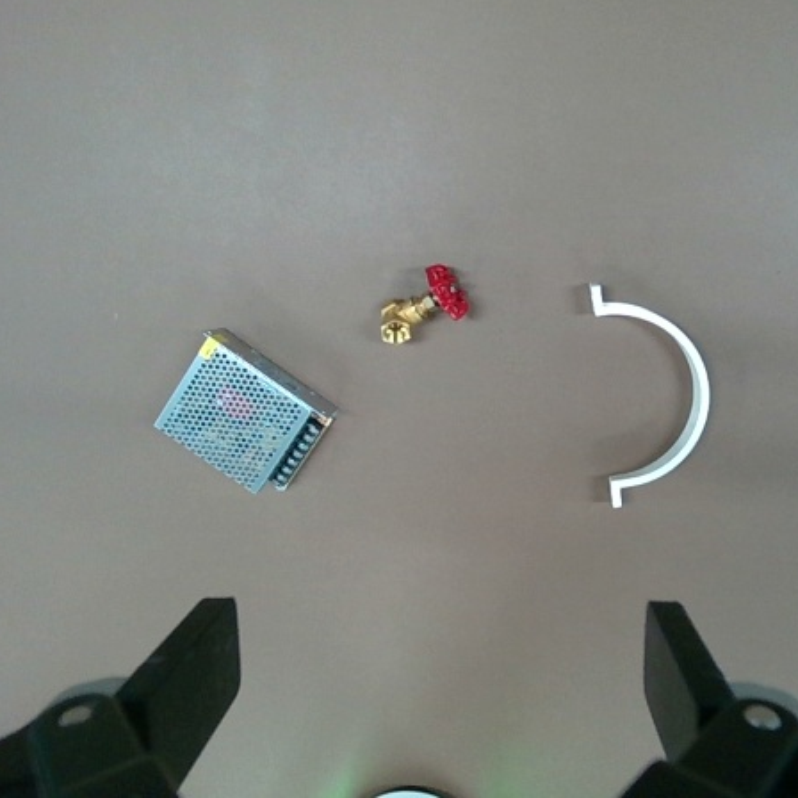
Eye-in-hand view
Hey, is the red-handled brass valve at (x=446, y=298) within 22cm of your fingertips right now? Nope.
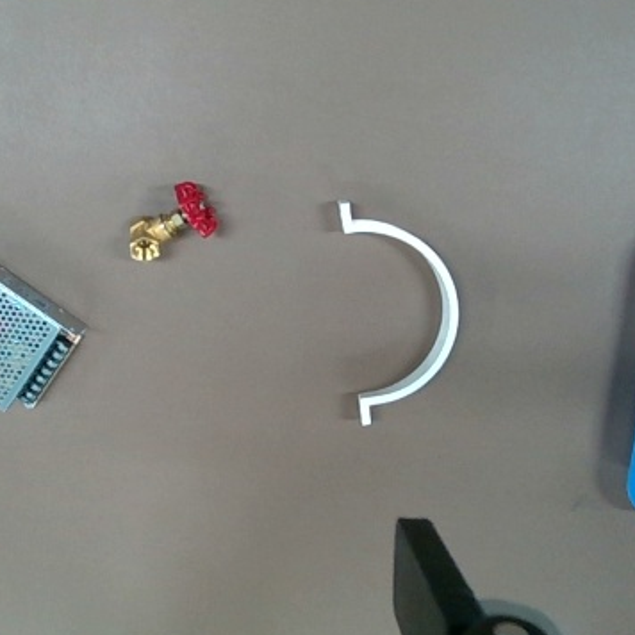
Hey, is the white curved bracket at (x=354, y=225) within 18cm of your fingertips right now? Nope.
